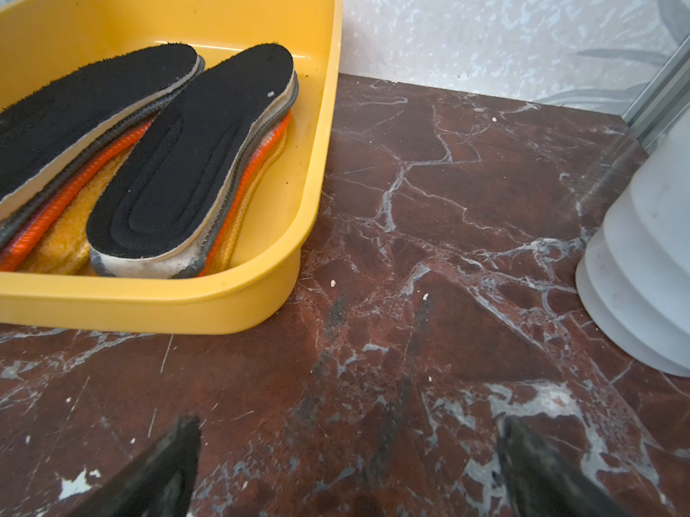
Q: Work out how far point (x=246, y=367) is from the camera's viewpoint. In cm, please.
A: 16.0
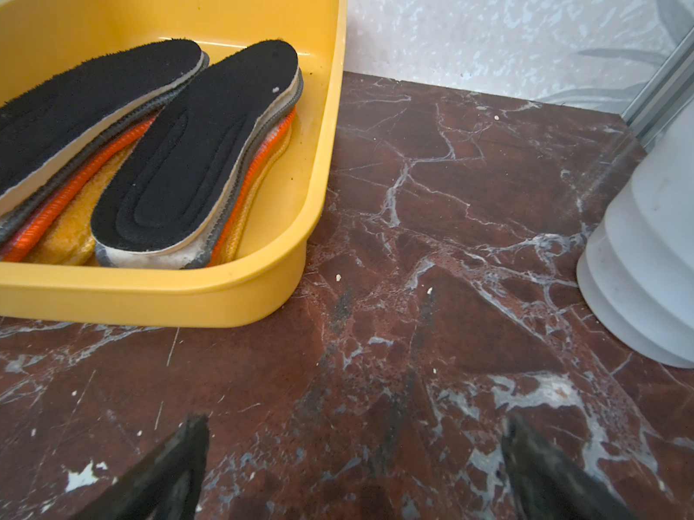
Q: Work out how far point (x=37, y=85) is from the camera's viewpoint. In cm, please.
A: 23.5
